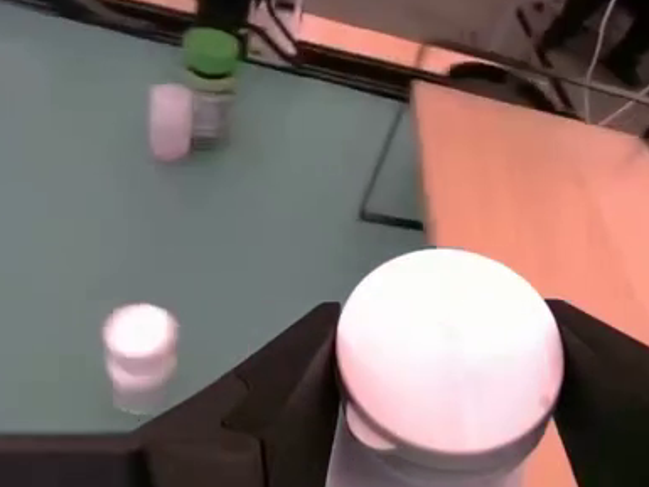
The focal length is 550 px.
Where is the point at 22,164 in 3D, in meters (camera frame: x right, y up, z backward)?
(-0.232, 0.062, -0.448)

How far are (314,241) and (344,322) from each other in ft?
1.177

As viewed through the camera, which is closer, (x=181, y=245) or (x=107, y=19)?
(x=181, y=245)

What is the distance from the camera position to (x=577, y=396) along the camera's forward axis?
83 mm

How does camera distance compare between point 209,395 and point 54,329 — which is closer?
point 209,395

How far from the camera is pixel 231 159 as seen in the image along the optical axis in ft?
1.656

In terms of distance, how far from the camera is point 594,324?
0.288 feet

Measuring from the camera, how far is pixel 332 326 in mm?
94

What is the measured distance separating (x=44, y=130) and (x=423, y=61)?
1.459 feet

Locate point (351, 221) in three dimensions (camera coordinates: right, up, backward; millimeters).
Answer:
(26, 20, -486)

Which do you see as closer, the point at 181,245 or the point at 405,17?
the point at 181,245

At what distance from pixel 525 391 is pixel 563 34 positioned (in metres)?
3.226

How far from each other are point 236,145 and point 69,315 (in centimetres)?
21.7

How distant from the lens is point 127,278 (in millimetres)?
400

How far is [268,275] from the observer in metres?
0.429

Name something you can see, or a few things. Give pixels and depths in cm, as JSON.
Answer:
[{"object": "white vial", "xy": [169, 122], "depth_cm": 45.7}, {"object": "green-capped bottle", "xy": [208, 78], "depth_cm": 45.8}, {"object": "white cap", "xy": [449, 351], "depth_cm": 9.5}]

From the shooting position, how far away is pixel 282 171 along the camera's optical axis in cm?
51.0

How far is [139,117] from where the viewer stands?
1.684 feet
